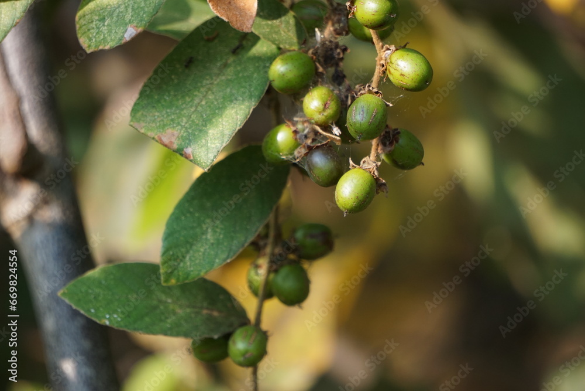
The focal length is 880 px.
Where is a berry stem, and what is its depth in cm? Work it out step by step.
Position in the image: (377, 84)
Endpoints: (374, 161), (377, 31)
Size in the image = sqrt((377 - 374)^2 + (161 - 31)^2) = 130 px
Actual size: about 3.2 cm
Distance from the camera = focal length * actual size / size in the image = 880 * 3.2 / 130 = 21.7 cm
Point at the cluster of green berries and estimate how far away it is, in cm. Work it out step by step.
Position in the image: (276, 285)
Endpoints: (217, 361), (325, 225)
Size in the image = sqrt((325 - 217)^2 + (361 - 225)^2) = 174 px
Actual size: about 4.9 cm
Distance from the camera = focal length * actual size / size in the image = 880 * 4.9 / 174 = 24.8 cm
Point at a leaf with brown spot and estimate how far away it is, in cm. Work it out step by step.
Position in the image: (204, 91)
Endpoints: (157, 141), (255, 36)
Size in the image = sqrt((255 - 157)^2 + (141 - 36)^2) = 144 px
Actual size: about 3.6 cm
Distance from the camera = focal length * actual size / size in the image = 880 * 3.6 / 144 = 22.0 cm
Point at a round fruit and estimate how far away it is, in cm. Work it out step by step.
Position in the image: (291, 72)
Endpoints: (270, 82), (312, 61)
Size in the image = sqrt((312 - 270)^2 + (82 - 61)^2) = 47 px
Actual size: about 1.2 cm
Distance from the camera = focal length * actual size / size in the image = 880 * 1.2 / 47 = 22.5 cm
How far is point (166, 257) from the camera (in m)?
0.224
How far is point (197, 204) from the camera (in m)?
0.232
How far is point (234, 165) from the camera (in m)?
0.242
